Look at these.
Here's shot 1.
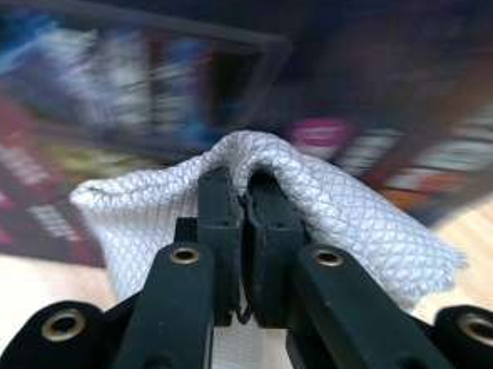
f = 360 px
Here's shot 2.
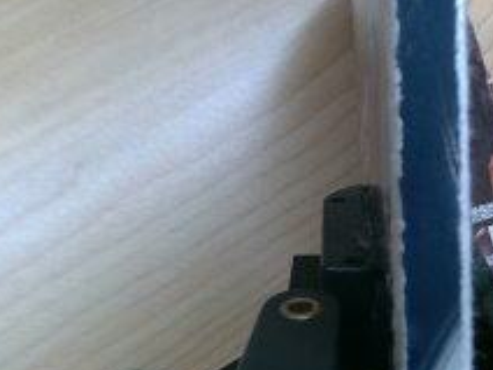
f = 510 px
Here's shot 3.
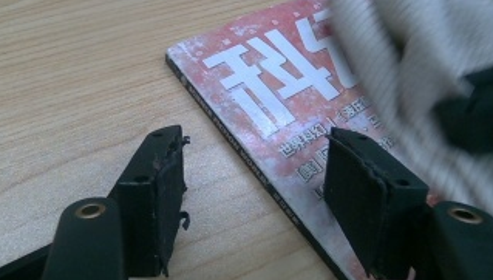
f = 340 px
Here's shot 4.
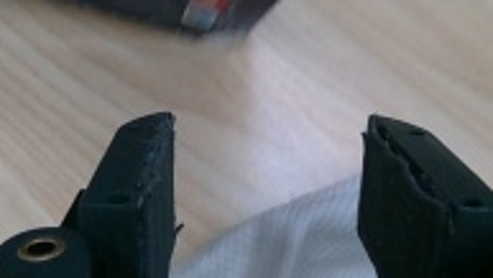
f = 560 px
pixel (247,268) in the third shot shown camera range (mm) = 100
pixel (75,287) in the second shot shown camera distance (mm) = 182
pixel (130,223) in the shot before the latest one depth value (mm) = 68
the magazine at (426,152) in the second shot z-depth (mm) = 51
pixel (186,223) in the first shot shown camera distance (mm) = 91
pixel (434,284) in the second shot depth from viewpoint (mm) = 51
